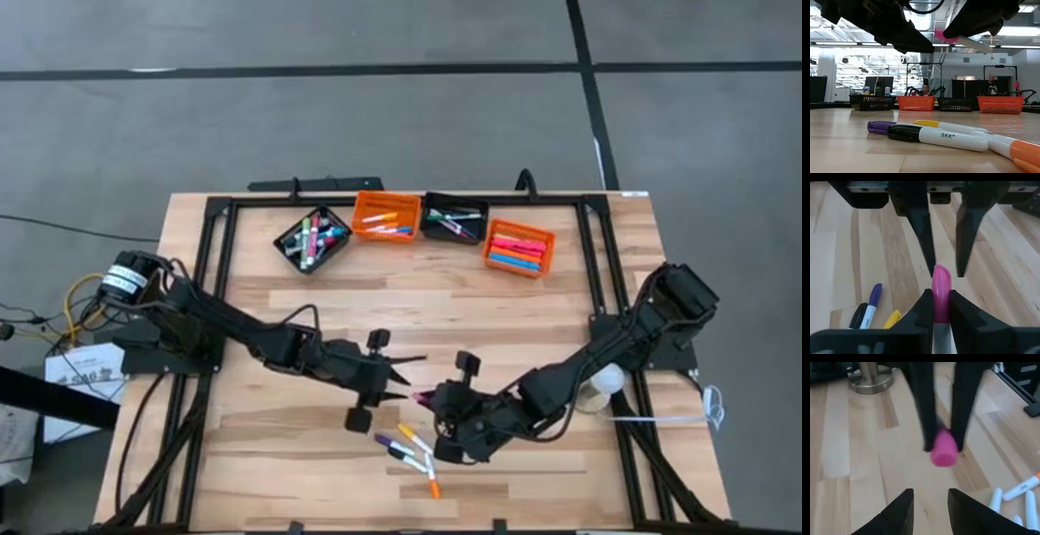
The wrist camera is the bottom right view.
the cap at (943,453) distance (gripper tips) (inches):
1.1
